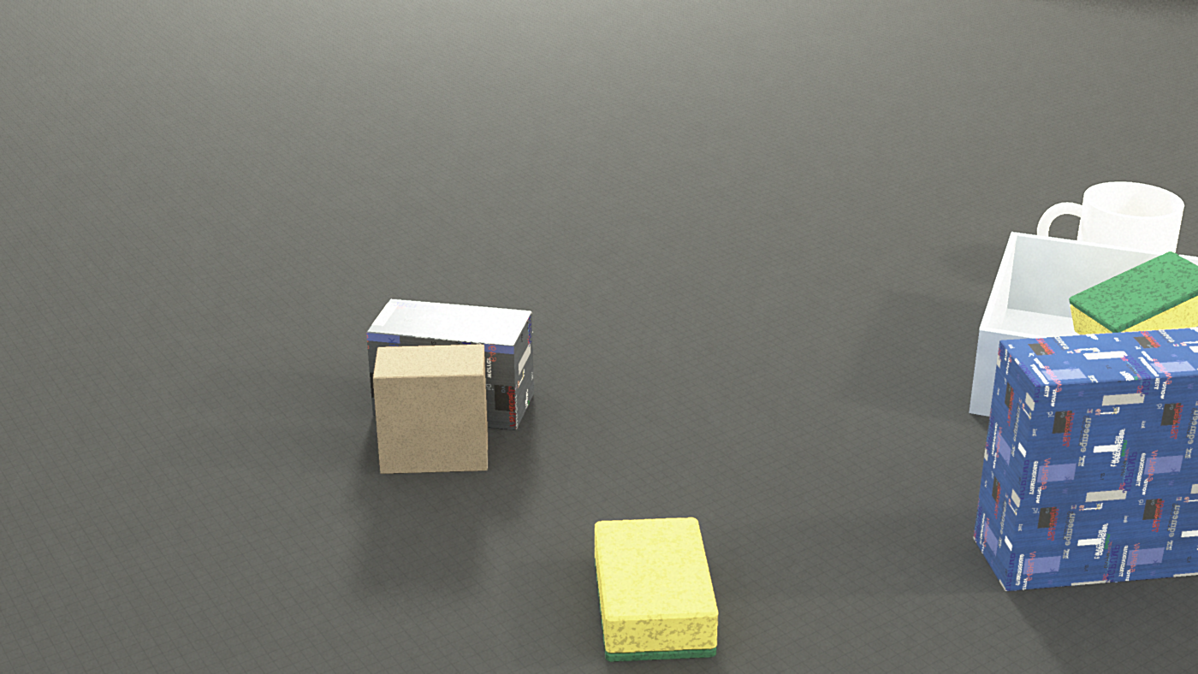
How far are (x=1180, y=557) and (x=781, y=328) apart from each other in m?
0.432

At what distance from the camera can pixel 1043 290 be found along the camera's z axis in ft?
4.535

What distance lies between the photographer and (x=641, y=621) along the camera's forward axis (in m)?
0.956

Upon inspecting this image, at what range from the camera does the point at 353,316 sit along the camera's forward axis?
1396 millimetres

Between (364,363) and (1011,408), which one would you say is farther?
(364,363)

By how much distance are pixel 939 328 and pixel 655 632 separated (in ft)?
1.723

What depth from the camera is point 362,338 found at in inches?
53.45

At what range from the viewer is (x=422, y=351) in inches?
45.68

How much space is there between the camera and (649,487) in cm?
114.7

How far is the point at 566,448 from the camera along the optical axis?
3.920ft

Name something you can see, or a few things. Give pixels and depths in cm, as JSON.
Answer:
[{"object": "box", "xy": [431, 409], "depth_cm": 113.9}]

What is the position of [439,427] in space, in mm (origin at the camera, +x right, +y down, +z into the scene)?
(-118, 67, 1146)

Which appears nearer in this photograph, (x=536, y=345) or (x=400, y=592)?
(x=400, y=592)

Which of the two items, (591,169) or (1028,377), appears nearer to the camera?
(1028,377)

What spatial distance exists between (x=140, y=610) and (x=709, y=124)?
102.6 cm

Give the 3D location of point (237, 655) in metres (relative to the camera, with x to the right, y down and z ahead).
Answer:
(-0.227, 0.200, 0.976)

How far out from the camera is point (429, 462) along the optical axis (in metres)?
1.160

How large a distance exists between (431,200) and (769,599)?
0.744m
